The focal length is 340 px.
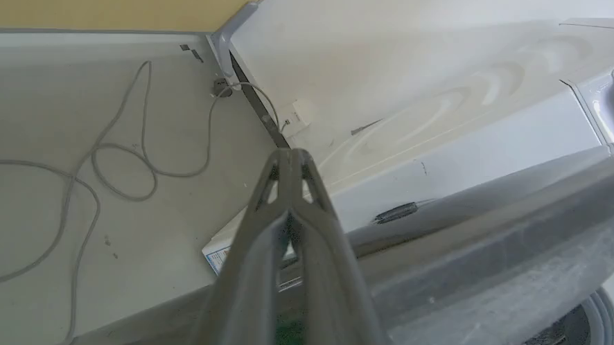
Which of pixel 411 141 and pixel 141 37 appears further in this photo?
pixel 141 37

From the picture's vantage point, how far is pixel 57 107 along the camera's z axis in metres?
0.660

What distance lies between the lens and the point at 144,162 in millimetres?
770

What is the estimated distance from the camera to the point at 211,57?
3.653 feet

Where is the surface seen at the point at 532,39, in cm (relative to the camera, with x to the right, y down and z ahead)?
(54.7, -32.3, 80.1)

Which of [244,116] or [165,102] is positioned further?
[244,116]

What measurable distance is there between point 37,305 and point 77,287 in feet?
0.202

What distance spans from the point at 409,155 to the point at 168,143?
59.9cm

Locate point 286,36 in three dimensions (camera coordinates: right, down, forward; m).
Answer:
(-0.068, -0.442, 1.066)

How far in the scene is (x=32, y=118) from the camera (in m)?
0.616

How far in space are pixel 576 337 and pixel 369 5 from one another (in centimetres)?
85.4

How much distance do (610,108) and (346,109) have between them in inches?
28.75

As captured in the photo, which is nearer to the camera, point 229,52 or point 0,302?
point 0,302

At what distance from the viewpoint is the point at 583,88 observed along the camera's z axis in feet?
1.258

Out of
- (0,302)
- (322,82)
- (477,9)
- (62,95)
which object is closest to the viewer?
(0,302)

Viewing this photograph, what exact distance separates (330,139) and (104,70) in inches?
26.46

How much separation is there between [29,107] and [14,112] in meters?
0.031

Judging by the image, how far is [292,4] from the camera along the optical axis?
102.0 cm

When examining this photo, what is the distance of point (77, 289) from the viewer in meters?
0.581

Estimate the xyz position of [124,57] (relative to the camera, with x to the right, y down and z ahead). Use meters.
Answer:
(-0.474, -0.297, 0.834)

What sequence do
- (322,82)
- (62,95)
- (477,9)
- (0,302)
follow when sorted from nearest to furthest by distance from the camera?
(0,302) < (62,95) < (477,9) < (322,82)

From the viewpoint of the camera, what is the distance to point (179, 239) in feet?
2.519

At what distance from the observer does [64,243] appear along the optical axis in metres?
0.590
